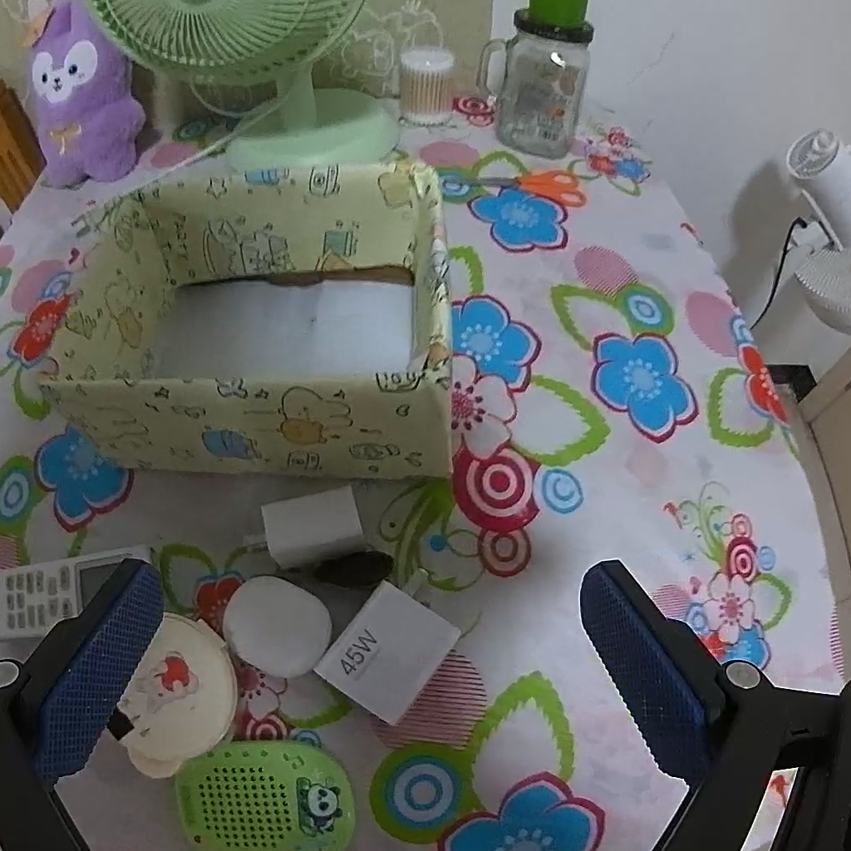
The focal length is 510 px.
If the white plug adapter at x=312, y=525 and the purple plush at x=75, y=93 were slid sideways until both sat on one line of sight from the camera, which would block the view of the other, the purple plush at x=75, y=93 or the white plug adapter at x=312, y=525? The white plug adapter.
Scanning the image from left to right, is the purple plush at x=75, y=93 passed before the white plug adapter at x=312, y=525? Yes.
Pulled directly away from the camera, would the white remote at x=51, y=590 lead the way ahead of the purple plush at x=75, y=93? No.
The yellow-green patterned box at x=251, y=424 would end up on which side, left or right, if the picture were turned through 360°? Left.
If arms enter from the left and right edges of the photo and the nearer arm always does the grasp, should the right arm take the cream round case at x=179, y=691? No.
